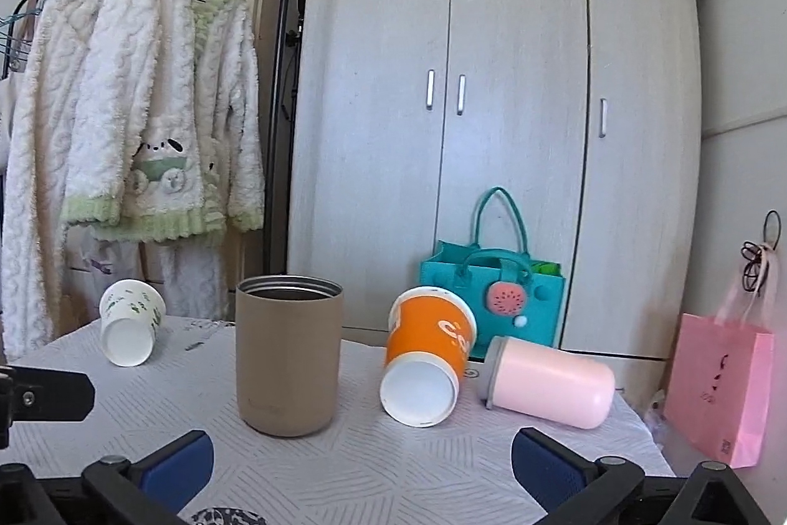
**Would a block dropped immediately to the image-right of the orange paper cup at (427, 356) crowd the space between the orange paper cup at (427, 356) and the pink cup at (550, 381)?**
yes

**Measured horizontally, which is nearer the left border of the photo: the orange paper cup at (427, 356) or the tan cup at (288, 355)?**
the tan cup

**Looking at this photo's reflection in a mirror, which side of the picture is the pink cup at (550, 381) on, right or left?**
left

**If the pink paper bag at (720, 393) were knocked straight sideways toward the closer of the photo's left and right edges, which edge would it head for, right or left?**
right

